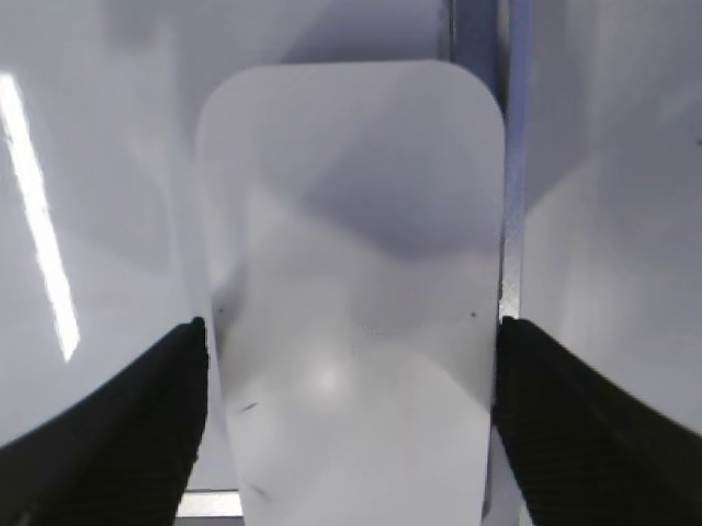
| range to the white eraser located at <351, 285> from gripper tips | 0.02 metres |
